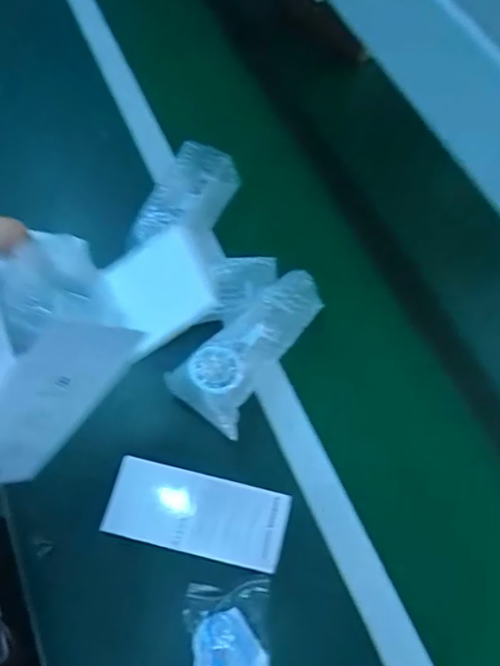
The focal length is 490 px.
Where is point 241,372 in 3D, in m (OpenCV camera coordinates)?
(-0.009, 0.043, 0.536)

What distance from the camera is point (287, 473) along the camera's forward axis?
0.553 metres

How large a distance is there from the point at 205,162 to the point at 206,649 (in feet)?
1.852

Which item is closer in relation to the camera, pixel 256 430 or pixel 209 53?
pixel 256 430

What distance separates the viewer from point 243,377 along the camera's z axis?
1.756 ft

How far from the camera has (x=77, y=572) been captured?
0.542 metres

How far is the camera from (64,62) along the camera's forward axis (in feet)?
2.690

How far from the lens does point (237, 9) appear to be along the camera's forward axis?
1030 mm

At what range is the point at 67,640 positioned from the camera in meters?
0.518

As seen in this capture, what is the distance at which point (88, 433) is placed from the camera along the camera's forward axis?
573 mm

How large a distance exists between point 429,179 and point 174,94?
1103 millimetres

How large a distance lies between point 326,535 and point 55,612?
307 mm

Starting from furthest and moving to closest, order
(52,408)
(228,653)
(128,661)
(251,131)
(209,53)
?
(251,131) > (209,53) > (128,661) > (228,653) > (52,408)

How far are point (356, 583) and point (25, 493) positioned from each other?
0.378 m

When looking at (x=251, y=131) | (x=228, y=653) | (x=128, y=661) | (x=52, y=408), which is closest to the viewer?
(x=52, y=408)

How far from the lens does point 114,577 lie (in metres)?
0.552

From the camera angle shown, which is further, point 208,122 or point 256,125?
point 208,122

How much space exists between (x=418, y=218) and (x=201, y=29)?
783mm

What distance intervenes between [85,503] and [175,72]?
4.114 ft

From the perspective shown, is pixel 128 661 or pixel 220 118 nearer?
pixel 128 661

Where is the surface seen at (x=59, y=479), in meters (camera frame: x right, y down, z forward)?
(-0.219, 0.169, 0.561)

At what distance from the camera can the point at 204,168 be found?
2.189 ft

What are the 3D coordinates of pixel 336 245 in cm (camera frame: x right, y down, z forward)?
(14.0, -14.2, 81.0)
